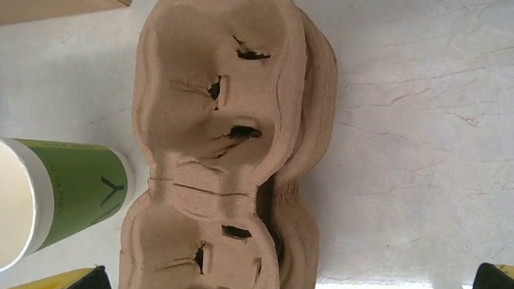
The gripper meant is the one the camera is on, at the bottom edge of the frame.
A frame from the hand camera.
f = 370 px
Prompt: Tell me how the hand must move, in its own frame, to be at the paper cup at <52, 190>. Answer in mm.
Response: Left by 142 mm, down by 48 mm, forward by 118 mm.

